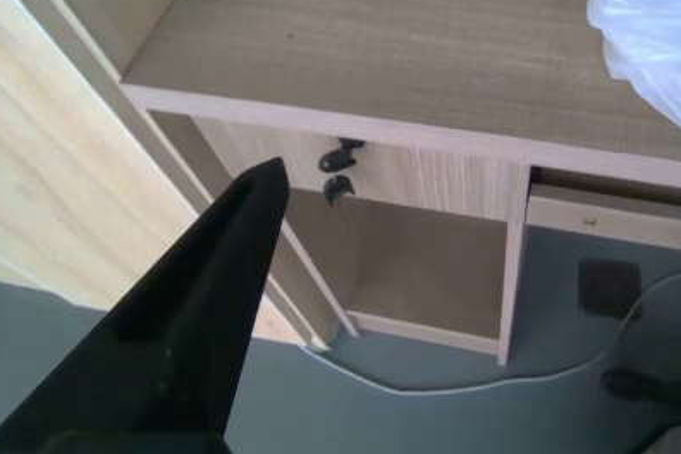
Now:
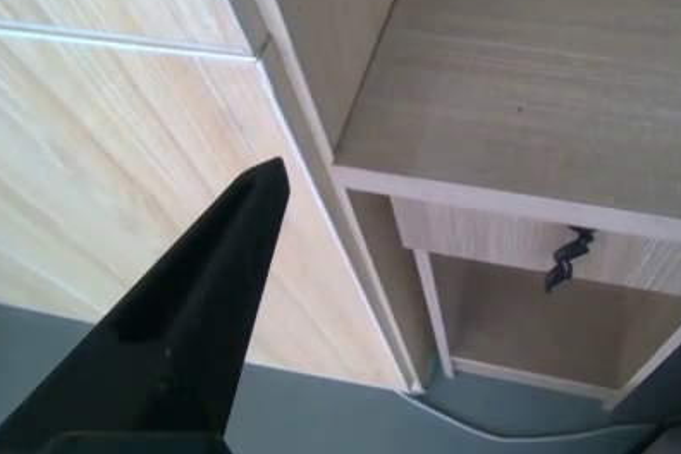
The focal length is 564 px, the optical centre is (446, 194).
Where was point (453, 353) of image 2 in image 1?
[346, 306]
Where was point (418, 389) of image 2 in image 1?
[321, 346]
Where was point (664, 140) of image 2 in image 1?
[410, 59]
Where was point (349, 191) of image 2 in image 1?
[152, 112]
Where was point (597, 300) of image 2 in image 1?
[489, 258]
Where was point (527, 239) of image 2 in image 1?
[311, 154]
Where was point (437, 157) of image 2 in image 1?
[209, 75]
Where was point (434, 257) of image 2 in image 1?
hidden
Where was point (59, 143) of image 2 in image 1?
out of view
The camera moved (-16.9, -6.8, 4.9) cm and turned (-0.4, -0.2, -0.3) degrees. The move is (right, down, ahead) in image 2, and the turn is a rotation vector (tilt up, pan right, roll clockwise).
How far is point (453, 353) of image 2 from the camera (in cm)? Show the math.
Same point in image 1: (346, 306)
Lens distortion: small
Corrected for the turn = (346, 306) rotated by (0.4, 0.2, 0.3) degrees = (348, 301)
Disparity in x = 348 - 453 = -105 px
Pixels from centre = 348 - 446 = -98 px
Depth = (focal length * move right - pixels from centre * move ahead) / disparity = (564 * (-16.9) - (-98) * 4.9) / (-105) = (-9531.6 - (-480.2)) / (-105) = -9051.4 / (-105) = 86.2 cm
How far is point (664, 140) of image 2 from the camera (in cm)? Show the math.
Same point in image 1: (410, 59)
Lens distortion: small
Corrected for the turn = (410, 59) rotated by (0.4, 0.2, 0.3) degrees = (413, 55)
Disparity in x = 413 - 664 = -251 px
Pixels from centre = 413 - 446 = -33 px
Depth = (focal length * move right - pixels from centre * move ahead) / disparity = (564 * (-16.9) - (-33) * 4.9) / (-251) = (-9531.6 - (-161.7)) / (-251) = -9369.9 / (-251) = 37.3 cm
